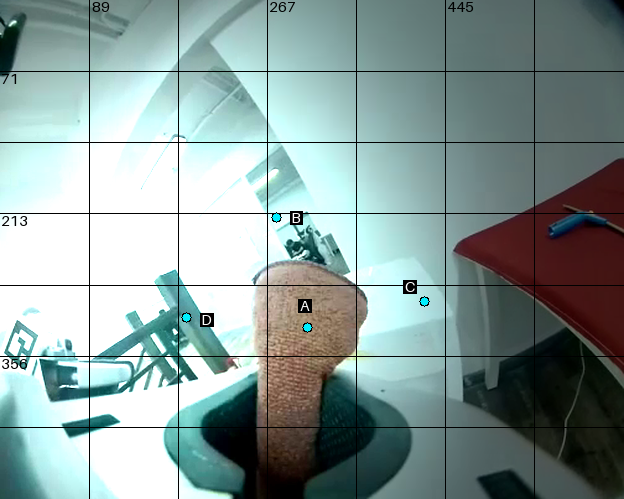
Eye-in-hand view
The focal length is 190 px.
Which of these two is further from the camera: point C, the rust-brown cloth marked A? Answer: point C
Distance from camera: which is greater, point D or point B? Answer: point B
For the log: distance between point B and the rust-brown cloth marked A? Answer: about 250.6 inches
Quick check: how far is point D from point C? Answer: about 57.0 inches
